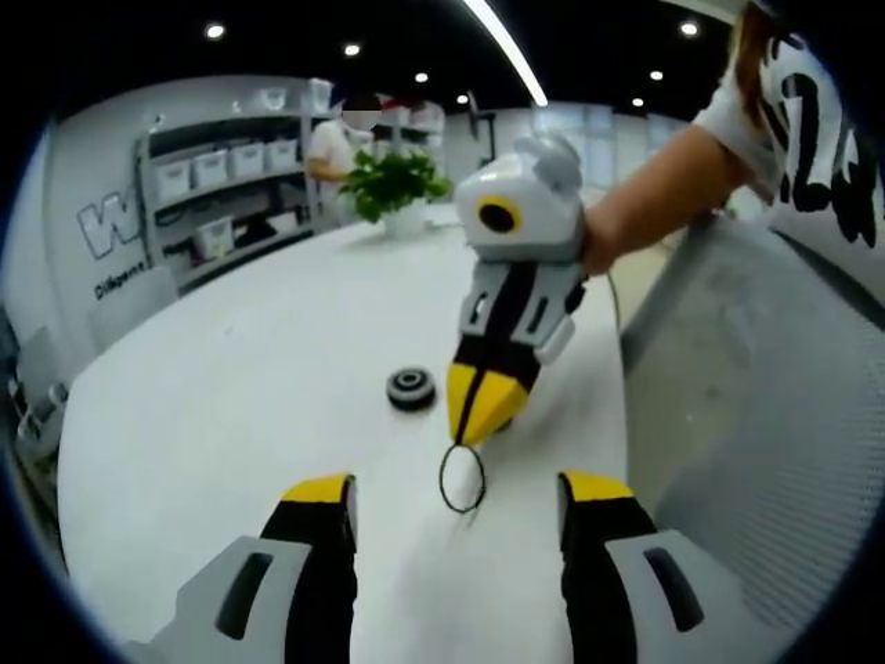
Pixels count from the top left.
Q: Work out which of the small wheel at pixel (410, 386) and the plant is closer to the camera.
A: the small wheel
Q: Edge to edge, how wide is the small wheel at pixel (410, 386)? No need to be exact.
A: 0.04 metres
